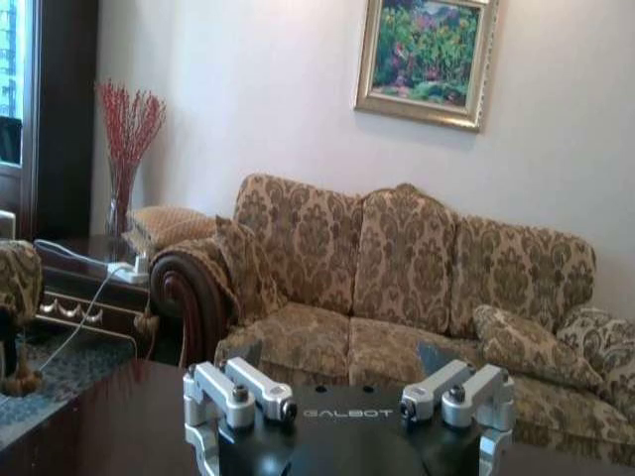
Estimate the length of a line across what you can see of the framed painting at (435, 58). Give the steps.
Real size ≈ 76.9 cm
Opposite edges: (362, 49), (489, 66)
Size in pixels = √((489 - 362)² + (66 - 49)²) = 128 px
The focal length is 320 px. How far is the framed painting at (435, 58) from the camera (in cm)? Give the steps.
Depth = focal length · real size / size in pixels = 320 · 76.9 / 128 = 192.2 cm
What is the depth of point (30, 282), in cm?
93.5
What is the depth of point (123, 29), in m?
2.135
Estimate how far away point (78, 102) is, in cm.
204.1
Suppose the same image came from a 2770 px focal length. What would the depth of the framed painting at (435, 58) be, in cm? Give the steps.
Depth = focal length · real size / size in pixels = 2770 · 76.9 / 128 = 1664.2 cm
